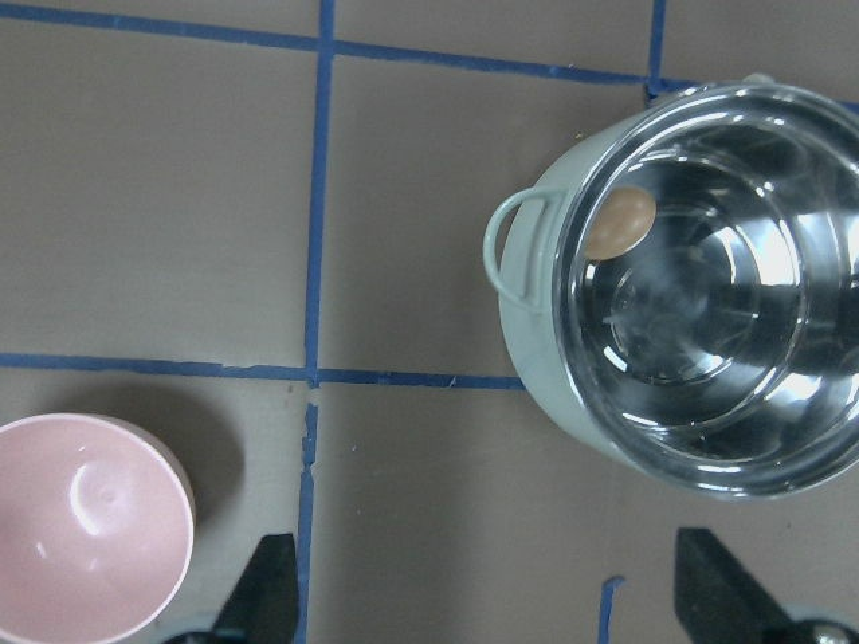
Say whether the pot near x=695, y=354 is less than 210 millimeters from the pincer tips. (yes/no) no
